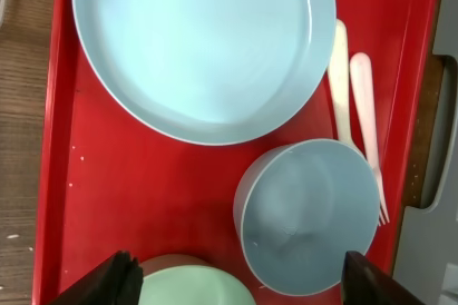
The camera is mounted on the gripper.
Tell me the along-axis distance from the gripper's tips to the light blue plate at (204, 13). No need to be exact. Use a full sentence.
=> Only counting the approach direction, the light blue plate at (204, 13) is forward of the fingertip plane by 20 cm.
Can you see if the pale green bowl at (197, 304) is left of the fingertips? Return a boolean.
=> True
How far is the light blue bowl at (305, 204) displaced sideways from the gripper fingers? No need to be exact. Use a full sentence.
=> The side-to-side move that centers the gripper on the light blue bowl at (305, 204) is 6 cm to the right.
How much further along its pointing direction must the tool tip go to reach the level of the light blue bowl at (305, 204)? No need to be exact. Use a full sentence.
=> In the pointing direction, the distance still to close between the jaws and the light blue bowl at (305, 204) is 18 cm.
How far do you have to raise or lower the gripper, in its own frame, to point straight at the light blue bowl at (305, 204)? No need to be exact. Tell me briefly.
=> Move the gripper 11 cm down.
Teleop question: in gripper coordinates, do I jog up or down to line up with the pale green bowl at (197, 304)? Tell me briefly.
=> It's down.
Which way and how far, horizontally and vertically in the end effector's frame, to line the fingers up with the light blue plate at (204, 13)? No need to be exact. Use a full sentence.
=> Move the gripper 3 cm to the left and 4 cm up.
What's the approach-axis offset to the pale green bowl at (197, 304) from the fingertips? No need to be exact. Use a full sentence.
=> Ignoring sideways offset, the pale green bowl at (197, 304) is ahead of the fingertips along the gripper's axis by 13 cm.
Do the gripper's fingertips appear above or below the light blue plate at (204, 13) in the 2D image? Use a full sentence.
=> The gripper's fingertips appear below the light blue plate at (204, 13) in the 2D image.
